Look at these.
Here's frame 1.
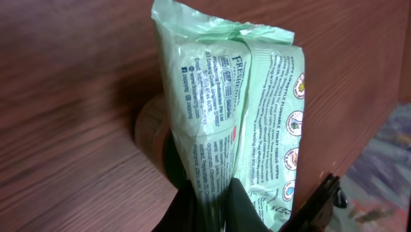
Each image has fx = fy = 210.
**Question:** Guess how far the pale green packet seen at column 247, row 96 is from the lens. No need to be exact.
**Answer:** It's about 9 centimetres away.

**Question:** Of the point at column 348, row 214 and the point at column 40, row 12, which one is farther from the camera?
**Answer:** The point at column 348, row 214.

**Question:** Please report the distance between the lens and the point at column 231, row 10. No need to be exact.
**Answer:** About 21 centimetres.

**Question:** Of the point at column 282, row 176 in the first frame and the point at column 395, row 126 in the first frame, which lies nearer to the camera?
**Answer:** It looks like the point at column 282, row 176 in the first frame is nearer.

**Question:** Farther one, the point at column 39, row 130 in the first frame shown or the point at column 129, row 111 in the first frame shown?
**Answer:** That would be the point at column 129, row 111 in the first frame shown.

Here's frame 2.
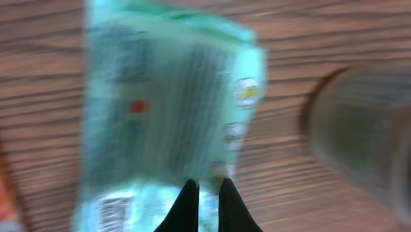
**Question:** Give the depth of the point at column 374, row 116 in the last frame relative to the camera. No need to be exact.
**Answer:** Somewhere near 9 centimetres.

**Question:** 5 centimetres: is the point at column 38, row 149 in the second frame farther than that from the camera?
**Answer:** yep

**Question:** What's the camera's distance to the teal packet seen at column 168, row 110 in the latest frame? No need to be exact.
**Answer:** It's 10 centimetres away.

